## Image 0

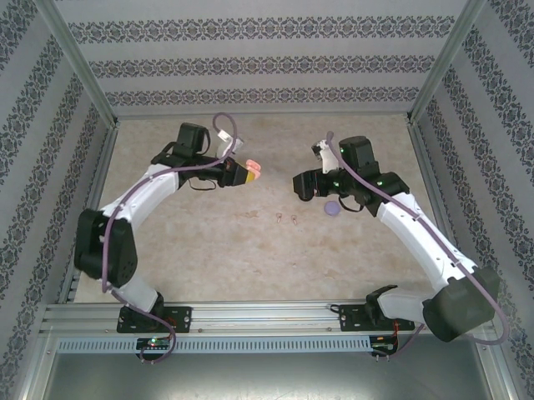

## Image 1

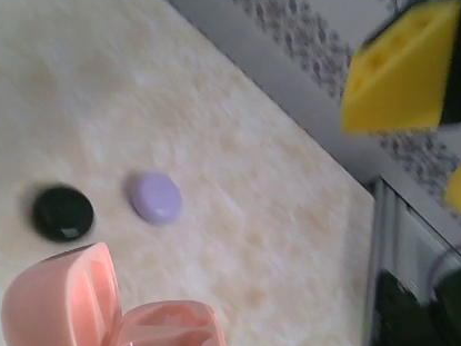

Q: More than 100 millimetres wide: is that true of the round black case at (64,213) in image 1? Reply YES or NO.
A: NO
